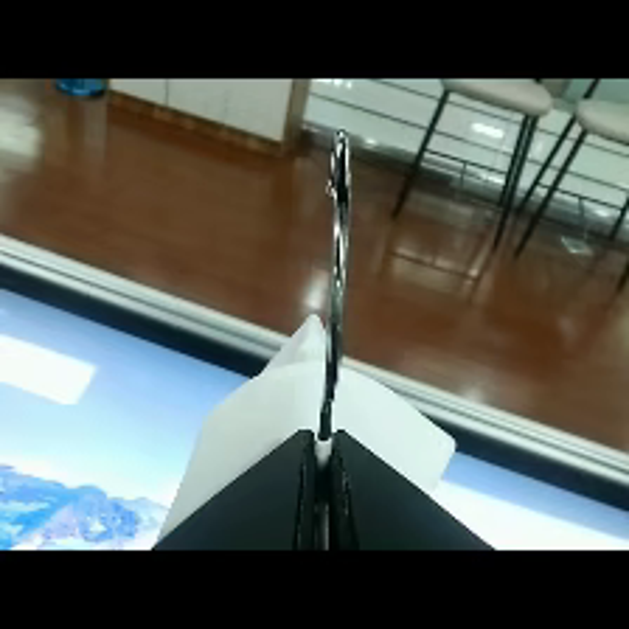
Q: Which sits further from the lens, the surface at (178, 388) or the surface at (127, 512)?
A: the surface at (178, 388)
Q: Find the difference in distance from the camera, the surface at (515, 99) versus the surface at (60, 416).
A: 200 centimetres
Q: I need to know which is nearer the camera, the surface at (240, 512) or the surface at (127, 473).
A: the surface at (240, 512)
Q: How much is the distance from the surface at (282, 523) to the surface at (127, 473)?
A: 65 centimetres
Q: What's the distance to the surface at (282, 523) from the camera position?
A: 12 centimetres
